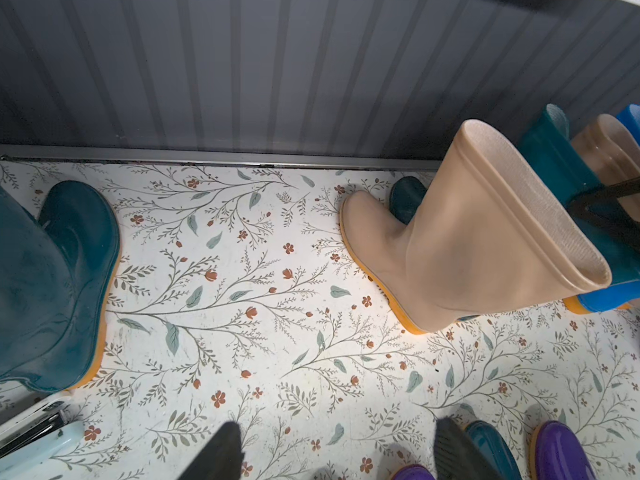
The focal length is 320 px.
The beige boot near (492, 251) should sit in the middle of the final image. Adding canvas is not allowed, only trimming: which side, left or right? Left.
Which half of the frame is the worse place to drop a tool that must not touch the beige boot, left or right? Right.
